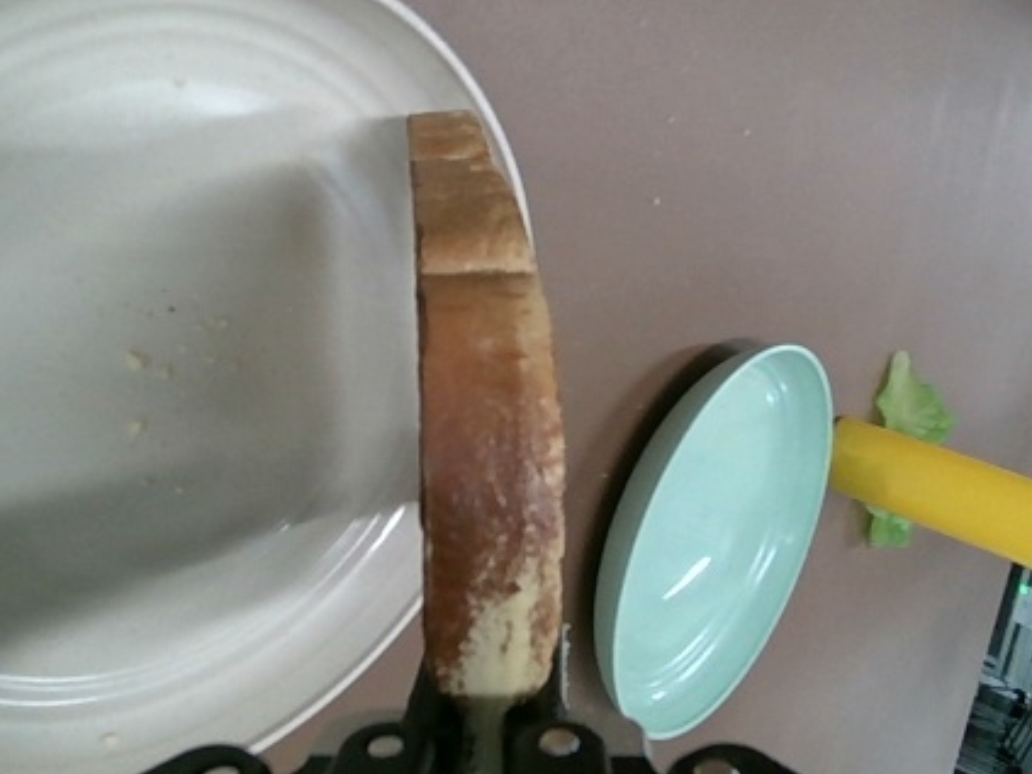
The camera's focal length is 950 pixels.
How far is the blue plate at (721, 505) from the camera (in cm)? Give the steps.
Real size ≈ 19.2 cm
Opposite edges: (639, 725), (781, 346)
Apparent size = √((781 − 639)² + (725 − 346)²) = 405 px
Depth = focal length × real size ÷ apparent size = 950 × 19.2 ÷ 405 = 45.0 cm
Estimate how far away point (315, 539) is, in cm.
26.5
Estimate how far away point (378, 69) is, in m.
0.238
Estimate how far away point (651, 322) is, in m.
0.403
